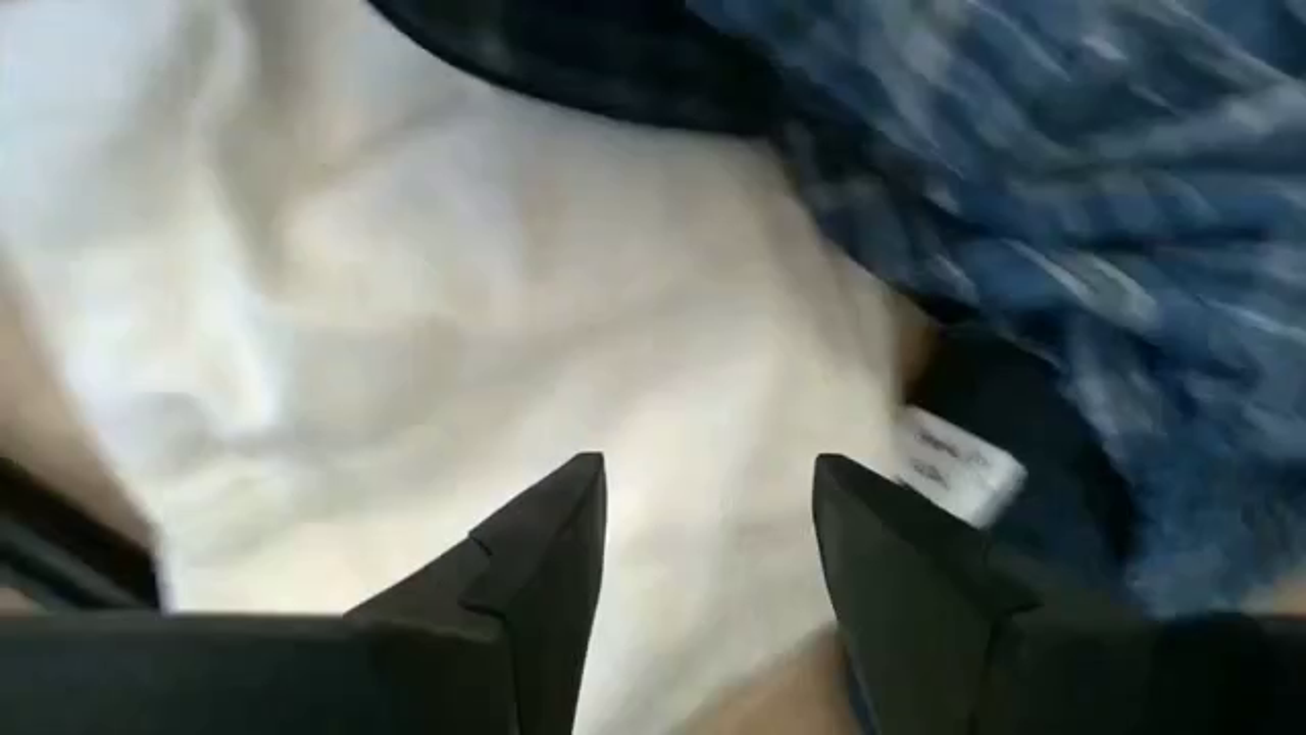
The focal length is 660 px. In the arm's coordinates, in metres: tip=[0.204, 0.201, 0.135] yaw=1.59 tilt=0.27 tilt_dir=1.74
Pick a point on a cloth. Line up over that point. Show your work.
Cloth: pixel (396, 282)
Spot straight below the gripper: (615, 351)
Gap right in the picture ≈ -0.056 m
Gap up in the picture ≈ 0.023 m
Picture right, in the arm's axes = (cos(yaw), sin(yaw)) = (cos(1.59), sin(1.59)) = (-0.019, 1.000)
Picture up, in the arm's axes = (-sin(yaw), cos(yaw)) = (-1.000, -0.019)
Move = gap right × picture right + gap up × picture up = -0.056 × (-0.019, 1.000) + 0.023 × (-1.000, -0.019) = (-0.022, -0.056) m
New position = tip + move = (0.204, 0.201) + (-0.022, -0.056) = (0.182, 0.145) m
Length of the move = √((-0.022)² + (-0.056)²) = 0.060 m
Lined up already (within 0.02 m)? 0.060 ≥ 0.02, so no
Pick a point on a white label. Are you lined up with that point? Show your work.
White label: pixel (960, 470)
Spot straight below the gripper: (615, 351)
Gap right in the picture ≈ 0.157 m
Gap up in the picture ≈ -0.075 m
Picture right, in the arm's axes = (cos(yaw), sin(yaw)) = (cos(1.59), sin(1.59)) = (-0.019, 1.000)
Picture up, in the arm's axes = (-sin(yaw), cos(yaw)) = (-1.000, -0.019)
Move = gap right × picture right + gap up × picture up = 0.157 × (-0.019, 1.000) + (-0.075) × (-1.000, -0.019) = (0.072, 0.158) m
New position = tip + move = (0.204, 0.201) + (0.072, 0.158) = (0.276, 0.359) m
Length of the move = √(0.072² + 0.158²) = 0.174 m
Lined up (within 0.02 m)? 0.174 ≥ 0.02, so no
